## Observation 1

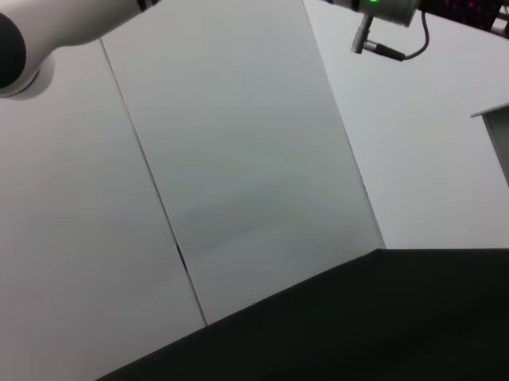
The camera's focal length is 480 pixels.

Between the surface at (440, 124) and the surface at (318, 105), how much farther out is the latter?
Depth difference is 7 inches.
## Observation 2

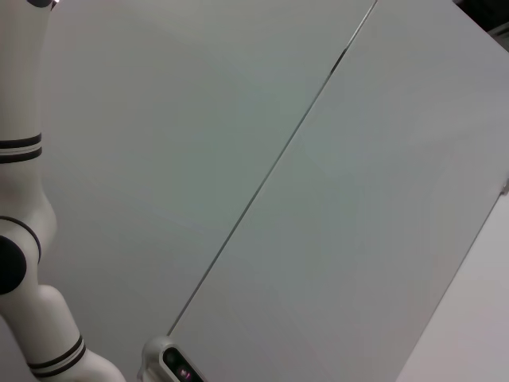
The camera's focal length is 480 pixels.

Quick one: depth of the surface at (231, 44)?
Its depth is about 30 inches.
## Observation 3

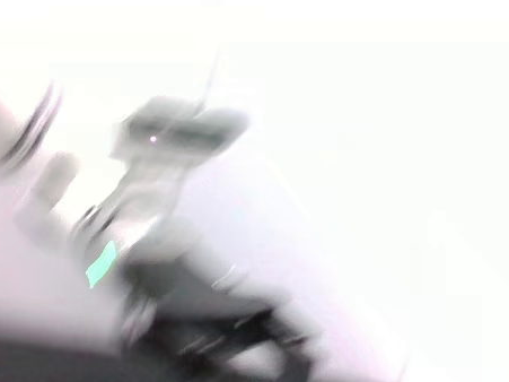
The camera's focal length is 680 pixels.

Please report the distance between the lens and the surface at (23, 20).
Roughly 29 inches.
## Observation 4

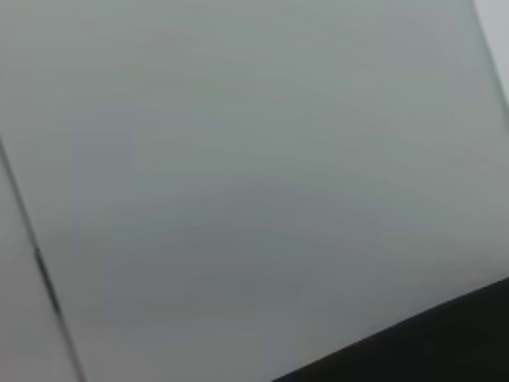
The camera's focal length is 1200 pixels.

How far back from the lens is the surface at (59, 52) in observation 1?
That's 30 inches.
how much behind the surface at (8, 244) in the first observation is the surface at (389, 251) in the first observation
Approximately 9 inches.
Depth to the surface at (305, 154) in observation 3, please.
I'd estimate 34 inches.
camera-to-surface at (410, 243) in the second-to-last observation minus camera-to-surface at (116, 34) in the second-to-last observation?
About 8 inches further away.
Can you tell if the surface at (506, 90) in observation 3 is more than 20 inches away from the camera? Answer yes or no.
Yes
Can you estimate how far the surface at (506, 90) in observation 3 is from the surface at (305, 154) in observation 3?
I get 12 inches.
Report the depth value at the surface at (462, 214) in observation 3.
I'd say 37 inches.
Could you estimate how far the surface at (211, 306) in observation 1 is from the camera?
33 inches, roughly.
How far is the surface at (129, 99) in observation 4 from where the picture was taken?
About 34 inches.
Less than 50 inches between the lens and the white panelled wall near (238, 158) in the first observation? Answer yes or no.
Yes
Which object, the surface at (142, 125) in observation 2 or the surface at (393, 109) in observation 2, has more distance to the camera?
The more distant is the surface at (393, 109) in observation 2.
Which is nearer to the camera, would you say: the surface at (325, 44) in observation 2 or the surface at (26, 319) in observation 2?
The surface at (26, 319) in observation 2 is in front.
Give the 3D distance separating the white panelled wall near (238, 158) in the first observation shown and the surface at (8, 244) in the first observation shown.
It's about 16 inches.
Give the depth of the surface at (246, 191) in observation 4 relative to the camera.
It's about 35 inches away.
